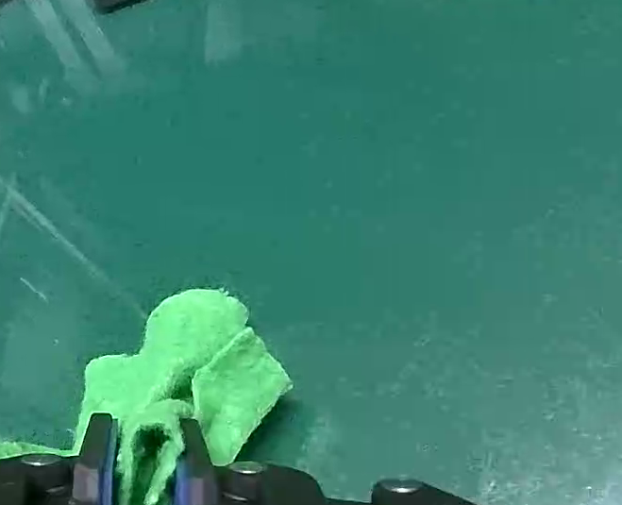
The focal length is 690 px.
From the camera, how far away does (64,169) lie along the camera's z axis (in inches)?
11.73

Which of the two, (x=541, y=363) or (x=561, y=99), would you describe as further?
(x=561, y=99)

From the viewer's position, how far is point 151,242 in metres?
0.260

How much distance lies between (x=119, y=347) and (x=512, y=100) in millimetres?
166

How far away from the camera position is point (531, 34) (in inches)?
10.05

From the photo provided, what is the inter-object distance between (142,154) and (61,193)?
0.135 feet

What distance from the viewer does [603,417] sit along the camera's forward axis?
0.179 metres

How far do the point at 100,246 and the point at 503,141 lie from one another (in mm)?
157

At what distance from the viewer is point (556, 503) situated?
171 millimetres

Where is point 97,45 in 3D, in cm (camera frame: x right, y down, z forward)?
(-10.7, -10.8, 34.1)

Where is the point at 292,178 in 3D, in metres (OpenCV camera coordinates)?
(-0.007, -0.027, 0.255)

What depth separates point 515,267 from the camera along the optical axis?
210mm

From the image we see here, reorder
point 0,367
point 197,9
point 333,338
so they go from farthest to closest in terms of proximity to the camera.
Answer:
point 197,9 > point 0,367 > point 333,338

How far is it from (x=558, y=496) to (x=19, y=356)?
197 millimetres

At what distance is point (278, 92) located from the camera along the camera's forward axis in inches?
11.02

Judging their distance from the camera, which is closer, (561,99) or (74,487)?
(74,487)

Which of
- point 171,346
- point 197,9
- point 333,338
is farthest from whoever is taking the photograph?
point 197,9

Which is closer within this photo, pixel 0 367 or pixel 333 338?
pixel 333 338

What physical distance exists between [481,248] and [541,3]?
11.5 cm

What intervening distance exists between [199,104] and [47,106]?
0.300 ft

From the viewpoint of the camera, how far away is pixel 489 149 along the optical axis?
0.235 m

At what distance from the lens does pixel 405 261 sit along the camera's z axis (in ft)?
0.732

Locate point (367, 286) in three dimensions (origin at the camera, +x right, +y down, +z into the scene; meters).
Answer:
(0.018, 0.011, 0.223)
